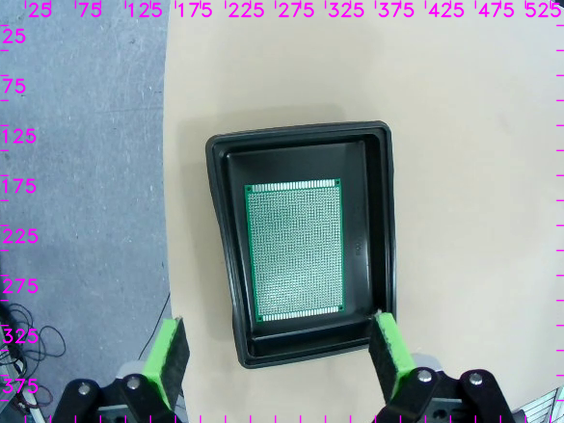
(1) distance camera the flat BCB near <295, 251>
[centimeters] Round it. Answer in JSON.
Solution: {"result_cm": 29}
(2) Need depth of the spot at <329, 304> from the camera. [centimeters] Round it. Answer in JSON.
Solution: {"result_cm": 30}
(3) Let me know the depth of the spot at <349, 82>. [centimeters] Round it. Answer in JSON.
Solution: {"result_cm": 28}
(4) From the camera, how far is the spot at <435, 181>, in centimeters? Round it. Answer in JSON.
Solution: {"result_cm": 30}
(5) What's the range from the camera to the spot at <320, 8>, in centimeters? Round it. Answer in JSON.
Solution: {"result_cm": 26}
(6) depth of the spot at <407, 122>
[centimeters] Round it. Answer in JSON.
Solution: {"result_cm": 29}
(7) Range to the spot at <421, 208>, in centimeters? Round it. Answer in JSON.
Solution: {"result_cm": 30}
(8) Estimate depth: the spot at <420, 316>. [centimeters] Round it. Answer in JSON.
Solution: {"result_cm": 32}
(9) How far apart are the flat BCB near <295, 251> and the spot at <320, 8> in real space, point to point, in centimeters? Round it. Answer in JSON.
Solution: {"result_cm": 21}
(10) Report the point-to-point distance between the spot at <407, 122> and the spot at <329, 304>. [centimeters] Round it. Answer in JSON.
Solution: {"result_cm": 18}
